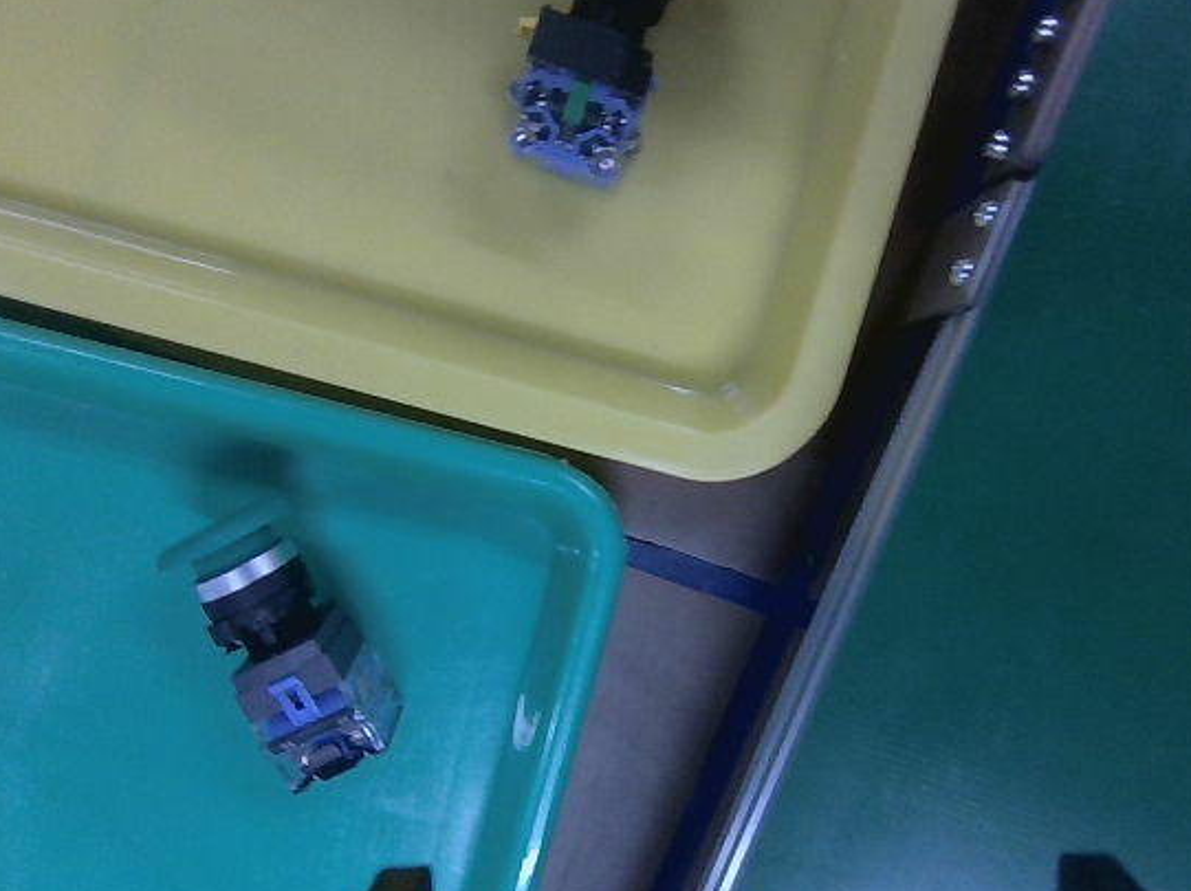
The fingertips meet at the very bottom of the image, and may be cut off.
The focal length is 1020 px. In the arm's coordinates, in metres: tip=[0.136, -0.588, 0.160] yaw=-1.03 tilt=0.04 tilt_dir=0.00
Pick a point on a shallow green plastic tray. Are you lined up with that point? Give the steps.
Shallow green plastic tray: pixel (146, 887)
Going straight down, the gripper lands at: (691, 657)
Gap right in the image ≈ -0.174 m
Gap up in the image ≈ -0.069 m
Image right, in the arm's axes = (cos(yaw), sin(yaw)) = (cos(-1.03), sin(-1.03)) = (0.515, -0.857)
Image up, in the arm's axes = (-sin(yaw), cos(yaw)) = (0.857, 0.515)
Move = gap right · image right + gap up · image up = -0.174 · (0.515, -0.857) + (-0.069) · (0.857, 0.515) = (-0.149, 0.114) m
New position = tip + move = (0.136, -0.588) + (-0.149, 0.114) = (-0.013, -0.474) m
Length of the move = √((-0.149)² + 0.114²) = 0.188 m
Lined up (within 0.02 m)? 0.188 ≥ 0.02, so no
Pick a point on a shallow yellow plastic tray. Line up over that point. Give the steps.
Shallow yellow plastic tray: pixel (269, 174)
Going straight down, the gripper lands at: (691, 657)
Gap right in the image ≈ -0.120 m
Gap up in the image ≈ 0.148 m
Image right, in the arm's axes = (cos(yaw), sin(yaw)) = (cos(-1.03), sin(-1.03)) = (0.515, -0.857)
Image up, in the arm's axes = (-sin(yaw), cos(yaw)) = (0.857, 0.515)
Move = gap right · image right + gap up · image up = -0.120 · (0.515, -0.857) + 0.148 · (0.857, 0.515) = (0.065, 0.179) m
New position = tip + move = (0.136, -0.588) + (0.065, 0.179) = (0.201, -0.409) m
Length of the move = √(0.065² + 0.179²) = 0.190 m
Lined up already (within 0.02 m)? 0.190 ≥ 0.02, so no
